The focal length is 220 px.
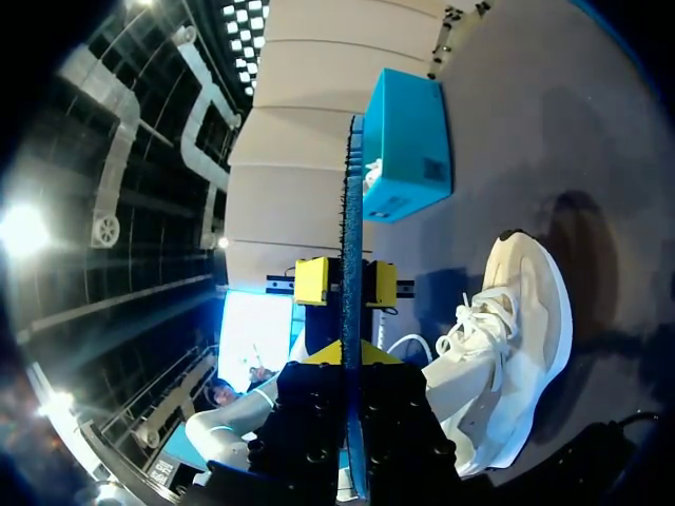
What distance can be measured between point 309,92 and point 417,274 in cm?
217.6

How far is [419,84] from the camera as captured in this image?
1.207ft

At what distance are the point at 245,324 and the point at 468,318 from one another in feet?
6.35

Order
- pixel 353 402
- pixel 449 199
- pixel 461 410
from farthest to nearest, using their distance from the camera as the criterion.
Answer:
pixel 449 199 → pixel 461 410 → pixel 353 402

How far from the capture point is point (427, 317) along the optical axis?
435 mm

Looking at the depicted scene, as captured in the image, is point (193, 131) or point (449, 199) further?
point (193, 131)

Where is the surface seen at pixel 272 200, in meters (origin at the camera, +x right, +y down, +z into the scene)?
(-0.686, -0.503, 1.773)

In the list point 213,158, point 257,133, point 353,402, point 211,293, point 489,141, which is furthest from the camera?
point 211,293

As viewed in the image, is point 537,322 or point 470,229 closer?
point 537,322

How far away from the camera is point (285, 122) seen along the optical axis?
1.77 m

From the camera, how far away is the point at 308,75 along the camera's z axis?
159.3 centimetres

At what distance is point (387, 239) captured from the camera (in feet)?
2.47

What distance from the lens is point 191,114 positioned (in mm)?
3447

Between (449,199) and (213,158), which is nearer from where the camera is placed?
(449,199)

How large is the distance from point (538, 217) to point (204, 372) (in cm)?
766.2

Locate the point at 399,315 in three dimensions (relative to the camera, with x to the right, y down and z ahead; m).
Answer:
(0.128, 0.155, 0.589)

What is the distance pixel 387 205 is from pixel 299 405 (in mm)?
482

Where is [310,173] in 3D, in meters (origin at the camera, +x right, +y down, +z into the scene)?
(-0.354, -0.725, 1.750)

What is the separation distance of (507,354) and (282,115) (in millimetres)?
2382

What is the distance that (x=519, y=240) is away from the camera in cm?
16.7

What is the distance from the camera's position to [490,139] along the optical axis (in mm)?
253

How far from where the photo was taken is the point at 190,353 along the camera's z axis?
482.8cm

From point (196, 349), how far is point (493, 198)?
24.688 ft
